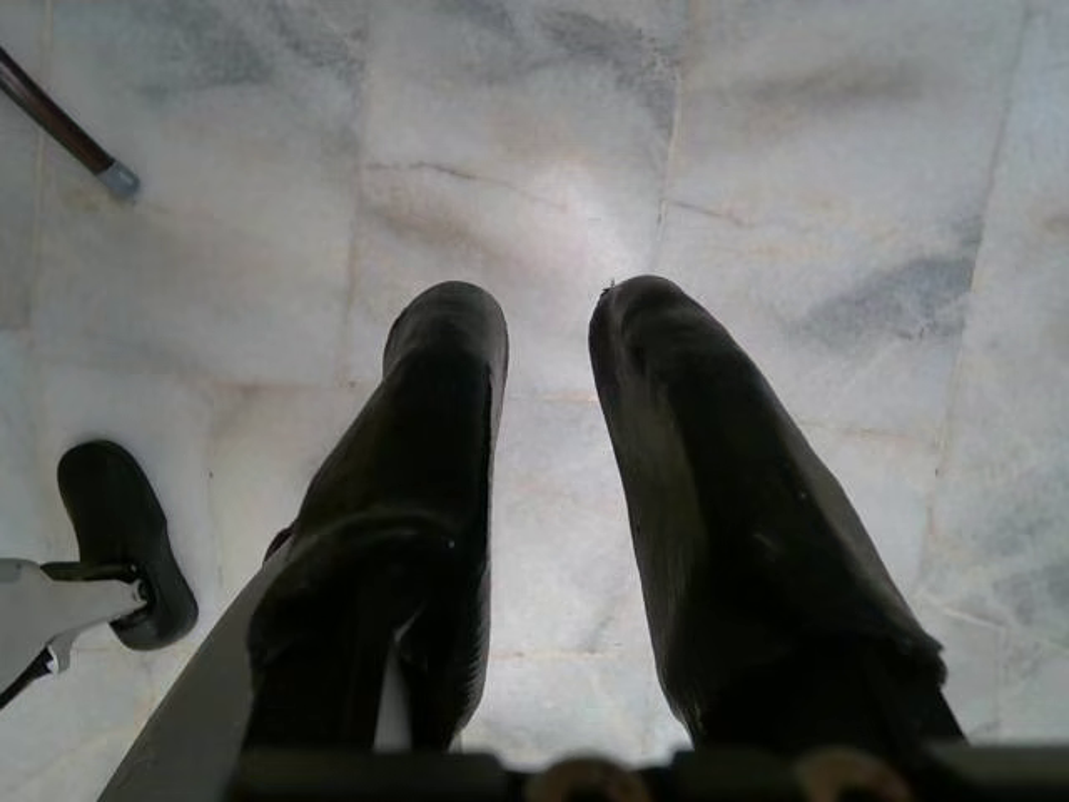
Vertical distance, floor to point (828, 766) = 57.4 cm.
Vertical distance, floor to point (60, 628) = 15.6 cm.
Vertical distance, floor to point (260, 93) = 0.0 cm.
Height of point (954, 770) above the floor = 57.7 cm.
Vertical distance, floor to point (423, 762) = 57.2 cm.
